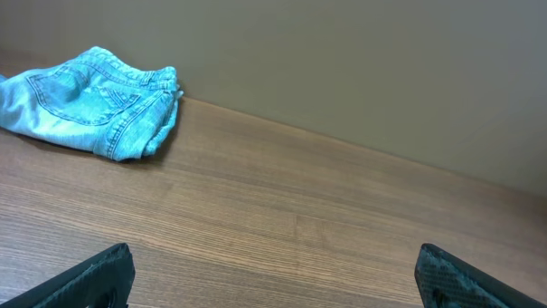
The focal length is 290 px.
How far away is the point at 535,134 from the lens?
60.7 cm

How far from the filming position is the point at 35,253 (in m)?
0.249

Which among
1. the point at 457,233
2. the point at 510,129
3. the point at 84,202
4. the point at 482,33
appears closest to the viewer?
the point at 84,202

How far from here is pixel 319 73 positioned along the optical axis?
555mm

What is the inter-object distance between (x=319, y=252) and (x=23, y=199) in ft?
1.028

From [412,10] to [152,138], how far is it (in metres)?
0.466

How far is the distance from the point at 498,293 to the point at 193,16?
0.554 meters

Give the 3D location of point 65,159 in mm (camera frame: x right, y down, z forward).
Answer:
(-247, 7, 350)

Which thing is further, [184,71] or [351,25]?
[184,71]

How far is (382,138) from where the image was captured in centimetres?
62.4

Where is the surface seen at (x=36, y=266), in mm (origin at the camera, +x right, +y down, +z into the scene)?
(-194, 92, 240)

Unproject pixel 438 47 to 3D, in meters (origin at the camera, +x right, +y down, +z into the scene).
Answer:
(0.297, -0.191, 0.520)

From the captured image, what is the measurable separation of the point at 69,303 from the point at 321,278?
0.283m

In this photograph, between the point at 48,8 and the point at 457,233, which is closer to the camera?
the point at 457,233

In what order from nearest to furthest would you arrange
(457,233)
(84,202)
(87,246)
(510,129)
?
(87,246)
(84,202)
(457,233)
(510,129)

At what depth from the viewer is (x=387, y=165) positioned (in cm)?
59.9

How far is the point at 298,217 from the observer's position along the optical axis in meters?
0.386

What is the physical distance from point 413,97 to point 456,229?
257 millimetres

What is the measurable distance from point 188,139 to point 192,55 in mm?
178

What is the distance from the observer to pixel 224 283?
27.6 cm

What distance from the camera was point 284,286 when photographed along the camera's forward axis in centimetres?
29.2

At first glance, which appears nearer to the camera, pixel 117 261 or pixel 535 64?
pixel 117 261

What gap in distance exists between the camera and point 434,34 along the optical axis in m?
0.509
